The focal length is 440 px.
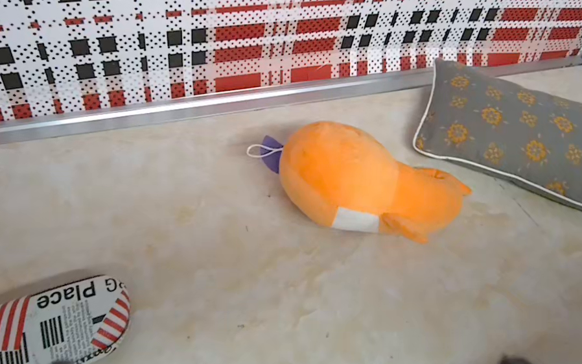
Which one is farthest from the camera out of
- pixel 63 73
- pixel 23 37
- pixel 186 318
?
pixel 63 73

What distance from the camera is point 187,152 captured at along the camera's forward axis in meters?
0.510

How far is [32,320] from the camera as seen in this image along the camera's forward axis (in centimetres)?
34.0

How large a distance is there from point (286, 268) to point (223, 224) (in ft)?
0.258

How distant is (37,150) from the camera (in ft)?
1.568

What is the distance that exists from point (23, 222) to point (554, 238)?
0.568m

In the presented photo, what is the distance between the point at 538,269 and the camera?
48.4cm

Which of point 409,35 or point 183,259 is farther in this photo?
point 409,35

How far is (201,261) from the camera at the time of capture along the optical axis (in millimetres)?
430

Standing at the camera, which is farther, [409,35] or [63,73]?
[409,35]

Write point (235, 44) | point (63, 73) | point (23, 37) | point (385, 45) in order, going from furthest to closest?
point (385, 45) > point (235, 44) > point (63, 73) > point (23, 37)

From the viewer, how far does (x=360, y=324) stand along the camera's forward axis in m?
0.417

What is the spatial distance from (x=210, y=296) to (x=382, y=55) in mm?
456

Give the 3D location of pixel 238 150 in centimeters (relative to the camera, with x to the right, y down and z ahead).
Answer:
(-6.2, -3.6, 52.2)

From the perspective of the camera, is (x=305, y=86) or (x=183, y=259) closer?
(x=183, y=259)

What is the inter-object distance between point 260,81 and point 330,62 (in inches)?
4.44

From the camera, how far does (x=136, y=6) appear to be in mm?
484

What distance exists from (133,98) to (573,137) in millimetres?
561

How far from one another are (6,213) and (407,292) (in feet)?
1.307

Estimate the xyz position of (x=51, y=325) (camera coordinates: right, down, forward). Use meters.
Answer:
(-0.183, 0.101, 0.343)

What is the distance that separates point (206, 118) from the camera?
548 millimetres

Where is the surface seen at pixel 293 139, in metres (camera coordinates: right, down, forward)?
(0.003, -0.042, 0.439)

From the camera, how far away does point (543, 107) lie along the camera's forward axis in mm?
557
